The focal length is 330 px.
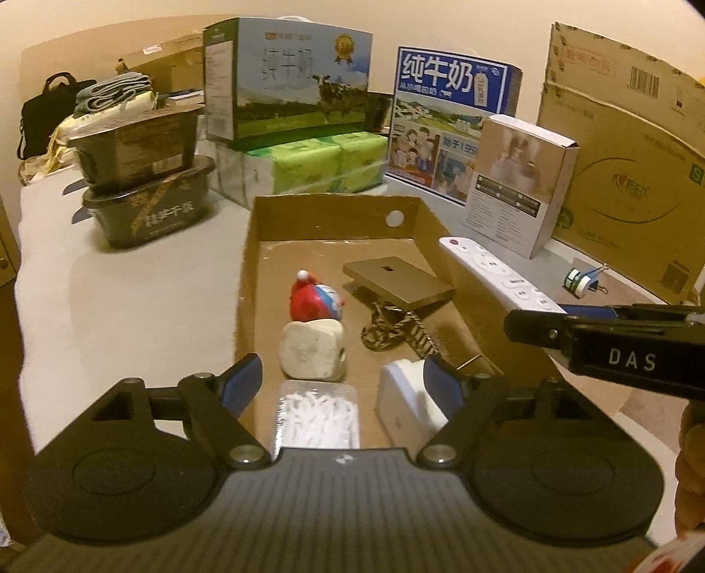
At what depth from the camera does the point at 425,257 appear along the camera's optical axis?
40.1 cm

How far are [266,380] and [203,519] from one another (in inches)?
8.29

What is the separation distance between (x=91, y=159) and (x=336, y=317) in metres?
0.35

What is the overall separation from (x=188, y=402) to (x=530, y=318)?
0.16m

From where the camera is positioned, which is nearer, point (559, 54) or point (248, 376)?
point (248, 376)

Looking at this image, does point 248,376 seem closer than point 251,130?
Yes

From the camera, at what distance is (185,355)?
255 mm

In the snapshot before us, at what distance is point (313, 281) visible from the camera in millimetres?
284

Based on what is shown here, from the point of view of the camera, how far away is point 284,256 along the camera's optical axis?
0.38m

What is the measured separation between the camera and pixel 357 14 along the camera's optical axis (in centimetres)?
112.1

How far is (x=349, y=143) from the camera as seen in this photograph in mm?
500

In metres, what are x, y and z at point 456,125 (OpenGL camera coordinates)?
(0.197, 0.267, -0.505)

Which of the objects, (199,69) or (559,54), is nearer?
(559,54)

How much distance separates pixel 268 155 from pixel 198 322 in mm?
246

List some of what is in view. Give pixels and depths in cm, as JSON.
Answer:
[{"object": "cardboard box", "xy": [335, 212], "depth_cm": 39.9}, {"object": "white plug adapter", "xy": [408, 403], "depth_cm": 16.9}, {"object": "cream-coloured block", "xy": [313, 351], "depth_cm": 23.0}, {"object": "flat brown box", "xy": [397, 284], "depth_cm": 31.2}]

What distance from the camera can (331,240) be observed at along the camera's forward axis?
16.48 inches

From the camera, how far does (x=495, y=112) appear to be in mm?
446

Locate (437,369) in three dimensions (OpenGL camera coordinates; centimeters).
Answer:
(3.7, -3.6, -12.3)
